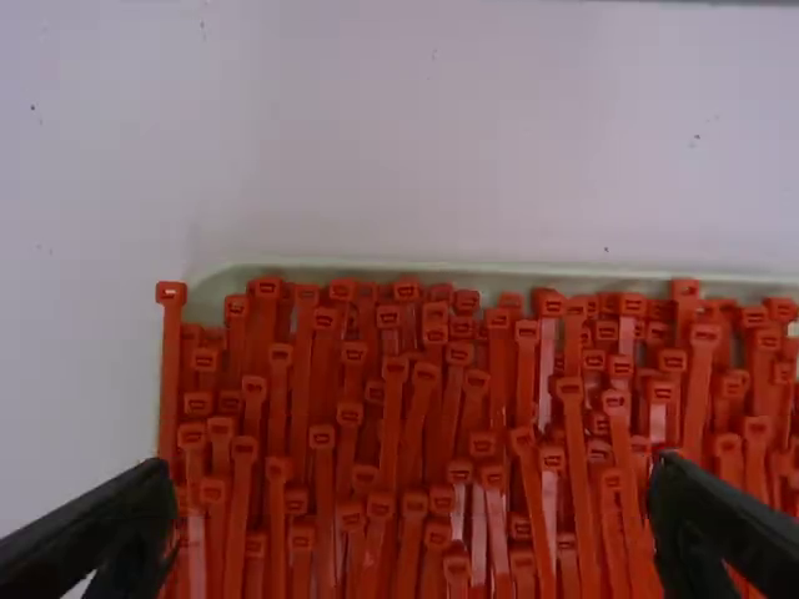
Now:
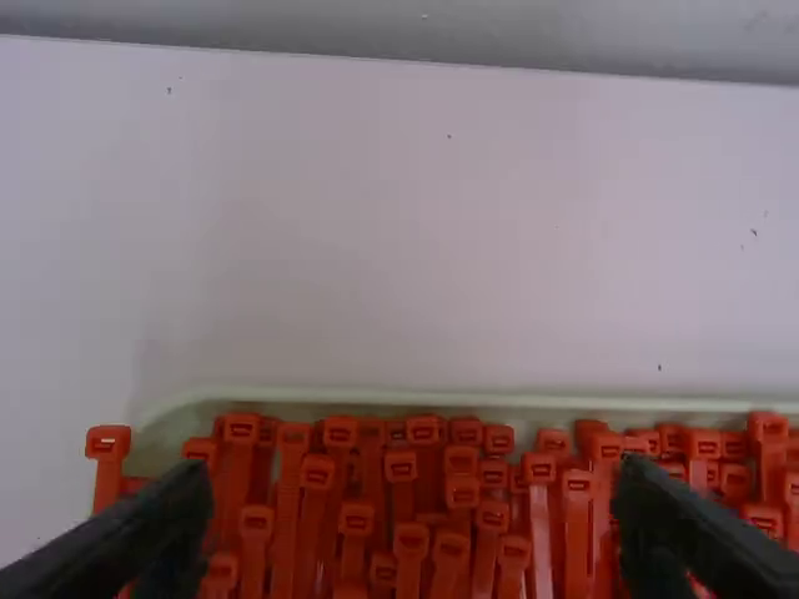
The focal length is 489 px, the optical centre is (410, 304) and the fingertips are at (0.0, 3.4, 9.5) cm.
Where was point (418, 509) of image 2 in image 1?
[403, 350]
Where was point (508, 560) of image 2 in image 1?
[471, 388]
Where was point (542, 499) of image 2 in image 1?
[499, 343]
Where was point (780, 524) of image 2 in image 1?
[685, 361]
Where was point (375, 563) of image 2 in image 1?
[369, 386]
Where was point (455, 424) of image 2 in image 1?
[433, 290]
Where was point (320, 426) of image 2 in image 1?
[327, 286]
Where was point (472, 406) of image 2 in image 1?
[447, 271]
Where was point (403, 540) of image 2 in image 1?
[389, 368]
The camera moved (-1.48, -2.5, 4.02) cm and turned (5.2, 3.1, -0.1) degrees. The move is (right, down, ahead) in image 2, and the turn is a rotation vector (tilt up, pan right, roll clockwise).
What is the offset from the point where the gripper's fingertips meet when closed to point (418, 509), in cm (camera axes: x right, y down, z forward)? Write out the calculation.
Match in image 1: (403, 350)
Lens distortion: small
Without the rotation = (403, 350) rotated by (-5.2, -3.1, 0.1) degrees = (376, 395)
Disparity in y = 395 - 509 = -114 px
Pixels from centre = 395 - 304 = 91 px
Depth = (focal length · move down - pixels from centre · move ahead) / disparity = (489 · (-2.5) - 91 · 4.02) / (-114) = (-1222.5 - 365.82) / (-114) = -1588.32 / (-114) = 13.9 cm
Right of the camera = (x - centre x) · depth / focal length = (418 - 410) · 13.9 / 489 = 0.2 cm
Down from the camera = (y - centre y) · depth / focal length = (509 - 304) · 13.9 / 489 = 5.8 cm
Offset = (right, down, depth) - fingertips = (0.2, 5.8, 13.9) - (0.0, 3.4, 9.5) = (0.2, 2.4, 4.4) cm
Between the fingers? no
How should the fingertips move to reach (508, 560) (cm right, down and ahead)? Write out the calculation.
Match in image 1: (471, 388)
Lens distortion: small
Without the rotation = (471, 388) rotated by (-5.2, -3.1, 0.1) degrees = (445, 434)
Disparity in y = 434 - 560 = -126 px
Pixels from centre = 434 - 304 = 130 px
Depth = (focal length · move down - pixels from centre · move ahead) / disparity = (489 · (-2.5) - 130 · 4.02) / (-126) = (-1222.5 - 522.6) / (-126) = -1745.1 / (-126) = 13.8 cm
Right of the camera = (x - centre x) · depth / focal length = (508 - 410) · 13.8 / 489 = 2.8 cm
Down from the camera = (y - centre y) · depth / focal length = (560 - 304) · 13.8 / 489 = 7.2 cm
Offset = (right, down, depth) - fingertips = (2.8, 7.2, 13.8) - (0.0, 3.4, 9.5) = (2.8, 3.8, 4.3) cm
Between the fingers? no
